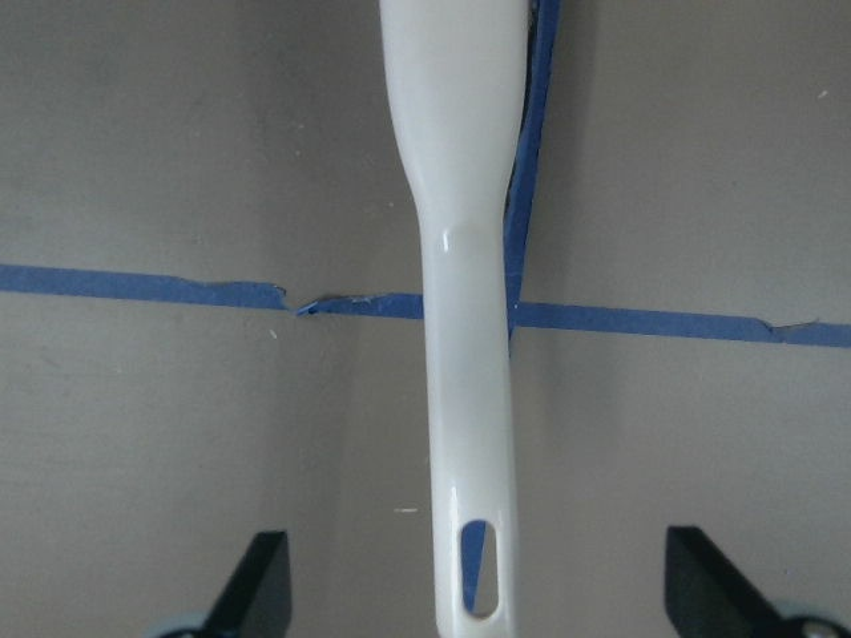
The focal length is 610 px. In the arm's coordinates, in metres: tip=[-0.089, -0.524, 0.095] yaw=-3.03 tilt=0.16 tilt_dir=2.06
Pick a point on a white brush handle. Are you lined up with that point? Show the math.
White brush handle: at (454, 52)
Spot straight below the gripper: (471, 528)
Offset right in the picture ≈ -0.001 m
Offset up in the picture ≈ 0.125 m
Picture right, in the arm's axes = (cos(yaw), sin(yaw)) = (cos(-3.03), sin(-3.03)) = (-0.994, -0.111)
Picture up, in the arm's axes = (-sin(yaw), cos(yaw)) = (0.111, -0.994)
Move = offset right · picture right + offset up · picture up = -0.001 · (-0.994, -0.111) + 0.125 · (0.111, -0.994) = (0.015, -0.124) m
Target = tip + move = (-0.089, -0.524) + (0.015, -0.124) = (-0.074, -0.648) m
Distance to move = √(0.015² + (-0.124)²) = 0.125 m
Lined up (within 0.02 m)? 0.125 ≥ 0.02, so no
